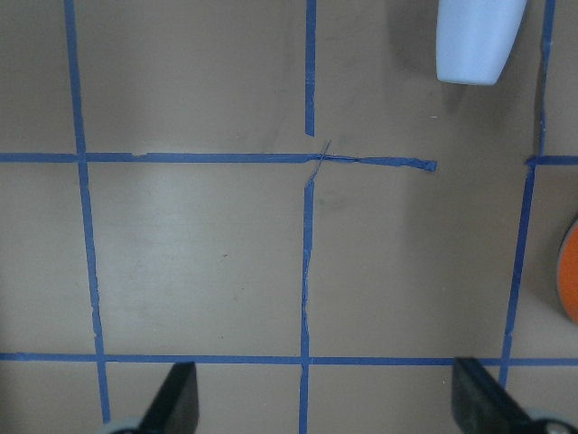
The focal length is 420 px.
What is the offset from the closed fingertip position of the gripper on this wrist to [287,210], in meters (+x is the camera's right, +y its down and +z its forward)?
(-0.015, -0.067, 0.302)

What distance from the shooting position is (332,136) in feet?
1.457

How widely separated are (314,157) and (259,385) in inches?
11.13

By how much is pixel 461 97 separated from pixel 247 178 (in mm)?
241

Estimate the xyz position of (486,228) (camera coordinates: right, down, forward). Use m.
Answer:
(0.218, 0.011, 0.465)

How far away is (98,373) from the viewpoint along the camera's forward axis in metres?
0.509

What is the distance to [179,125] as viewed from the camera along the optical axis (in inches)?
17.44

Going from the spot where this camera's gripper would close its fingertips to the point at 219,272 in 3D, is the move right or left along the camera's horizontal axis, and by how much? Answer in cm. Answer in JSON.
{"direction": "left", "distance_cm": 9.2}

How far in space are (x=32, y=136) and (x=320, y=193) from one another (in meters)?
0.314

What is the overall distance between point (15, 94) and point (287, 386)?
0.445 meters

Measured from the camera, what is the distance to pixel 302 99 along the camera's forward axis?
17.18 inches

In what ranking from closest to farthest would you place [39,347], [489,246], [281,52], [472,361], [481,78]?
[472,361]
[481,78]
[281,52]
[489,246]
[39,347]

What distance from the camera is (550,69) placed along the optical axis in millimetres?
428

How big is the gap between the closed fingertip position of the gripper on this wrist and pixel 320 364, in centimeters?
36.4

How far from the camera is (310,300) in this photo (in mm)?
486

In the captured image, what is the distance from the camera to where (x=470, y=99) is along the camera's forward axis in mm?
436

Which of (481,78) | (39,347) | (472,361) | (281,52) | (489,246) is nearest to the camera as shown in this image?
(472,361)

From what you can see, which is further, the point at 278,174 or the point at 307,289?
the point at 307,289

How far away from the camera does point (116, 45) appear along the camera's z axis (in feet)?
1.397

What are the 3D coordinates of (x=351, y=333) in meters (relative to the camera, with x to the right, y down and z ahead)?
(0.073, 0.135, 0.494)

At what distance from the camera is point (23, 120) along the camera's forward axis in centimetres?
44.3

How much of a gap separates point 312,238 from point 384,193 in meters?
0.093

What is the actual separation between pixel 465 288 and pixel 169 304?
34.2 centimetres

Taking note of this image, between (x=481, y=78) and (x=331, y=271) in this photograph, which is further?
(x=331, y=271)

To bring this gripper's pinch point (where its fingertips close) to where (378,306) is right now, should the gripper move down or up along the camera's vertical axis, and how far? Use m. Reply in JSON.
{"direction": "down", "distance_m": 0.044}

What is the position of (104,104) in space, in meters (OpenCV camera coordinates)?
(-0.195, -0.119, 0.439)
